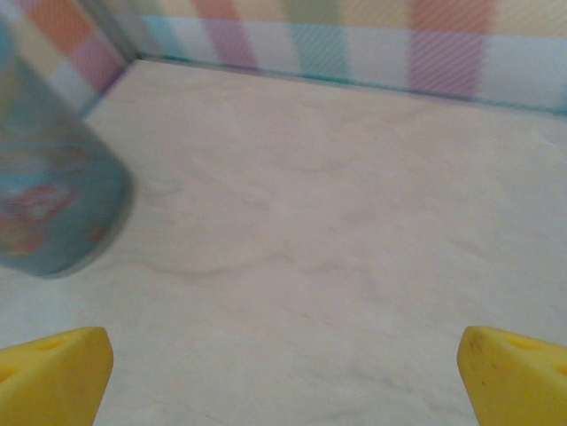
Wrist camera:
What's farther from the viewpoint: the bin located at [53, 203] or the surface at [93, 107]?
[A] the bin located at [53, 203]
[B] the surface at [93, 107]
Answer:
B
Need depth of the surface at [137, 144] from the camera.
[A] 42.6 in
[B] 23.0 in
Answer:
B
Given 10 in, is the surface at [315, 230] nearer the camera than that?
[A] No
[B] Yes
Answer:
A
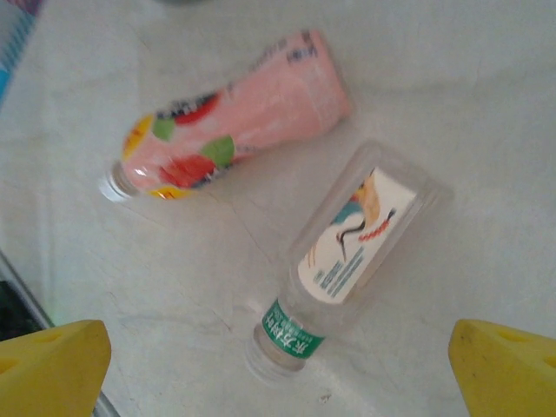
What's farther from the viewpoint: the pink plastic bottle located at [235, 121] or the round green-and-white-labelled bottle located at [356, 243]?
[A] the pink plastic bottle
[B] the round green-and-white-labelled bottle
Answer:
A
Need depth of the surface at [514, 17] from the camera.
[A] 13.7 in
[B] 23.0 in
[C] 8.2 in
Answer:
C
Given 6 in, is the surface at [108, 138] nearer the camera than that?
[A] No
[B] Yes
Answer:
A
